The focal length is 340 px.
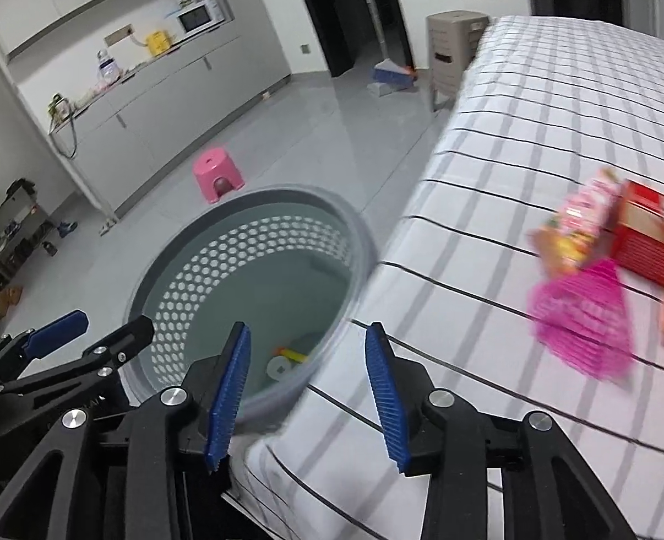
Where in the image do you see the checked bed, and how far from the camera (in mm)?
[526, 111], 298 mm

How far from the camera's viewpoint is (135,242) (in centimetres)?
178.0

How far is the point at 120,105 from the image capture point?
1740mm

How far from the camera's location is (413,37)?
1920 millimetres

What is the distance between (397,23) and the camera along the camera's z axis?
74.36 inches

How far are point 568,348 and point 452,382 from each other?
70mm

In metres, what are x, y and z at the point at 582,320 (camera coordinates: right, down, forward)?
(0.145, 0.031, 0.156)

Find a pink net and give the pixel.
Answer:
(581, 320)

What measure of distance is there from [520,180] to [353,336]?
183 mm

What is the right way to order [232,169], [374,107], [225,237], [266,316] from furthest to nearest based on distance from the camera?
1. [374,107]
2. [232,169]
3. [266,316]
4. [225,237]

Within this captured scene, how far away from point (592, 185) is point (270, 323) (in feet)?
1.423

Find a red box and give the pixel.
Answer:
(653, 238)

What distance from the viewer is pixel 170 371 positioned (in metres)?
0.323

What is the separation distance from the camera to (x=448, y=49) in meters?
1.341

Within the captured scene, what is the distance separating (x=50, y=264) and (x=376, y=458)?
2981 millimetres

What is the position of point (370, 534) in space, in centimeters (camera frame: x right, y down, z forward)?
(2.1, 12.4, 12.3)

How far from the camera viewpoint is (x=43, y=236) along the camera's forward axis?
2.424 metres

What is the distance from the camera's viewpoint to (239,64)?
2336mm

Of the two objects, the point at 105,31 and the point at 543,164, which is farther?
the point at 105,31

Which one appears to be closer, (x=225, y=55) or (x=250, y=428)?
(x=250, y=428)

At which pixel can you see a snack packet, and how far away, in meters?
[578,221], 0.175 meters
